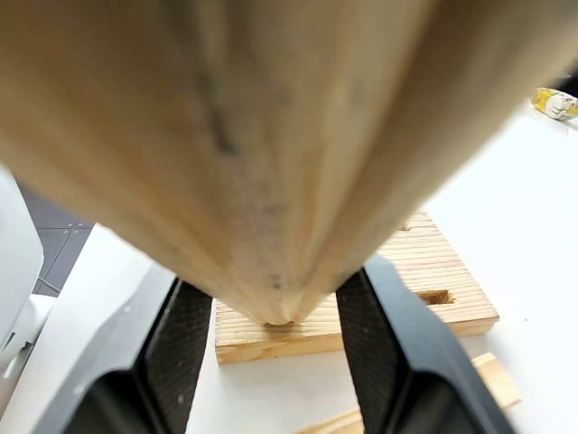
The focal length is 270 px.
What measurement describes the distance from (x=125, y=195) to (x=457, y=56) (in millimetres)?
56

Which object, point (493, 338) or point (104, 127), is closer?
point (104, 127)

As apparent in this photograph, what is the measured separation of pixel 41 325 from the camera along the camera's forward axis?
8.82 inches

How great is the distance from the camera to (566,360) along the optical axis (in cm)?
22.5

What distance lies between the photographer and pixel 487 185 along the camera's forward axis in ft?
1.29

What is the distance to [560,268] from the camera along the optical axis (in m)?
0.29

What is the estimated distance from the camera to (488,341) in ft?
0.77

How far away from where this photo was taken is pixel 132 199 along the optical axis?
0.160 ft

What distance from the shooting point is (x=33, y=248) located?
0.678 feet

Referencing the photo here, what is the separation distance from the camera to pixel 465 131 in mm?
44

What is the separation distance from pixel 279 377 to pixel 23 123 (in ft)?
0.70

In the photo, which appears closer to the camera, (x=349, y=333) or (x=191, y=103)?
(x=191, y=103)

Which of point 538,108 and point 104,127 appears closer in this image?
point 104,127

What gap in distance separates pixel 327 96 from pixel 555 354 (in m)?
0.32

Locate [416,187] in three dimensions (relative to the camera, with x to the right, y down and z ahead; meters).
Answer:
(0.025, -0.008, 0.051)

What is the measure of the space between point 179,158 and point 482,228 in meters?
0.39

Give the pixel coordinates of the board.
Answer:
(424,271)

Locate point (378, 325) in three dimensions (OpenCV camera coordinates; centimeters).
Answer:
(2.2, 2.1, 6.3)
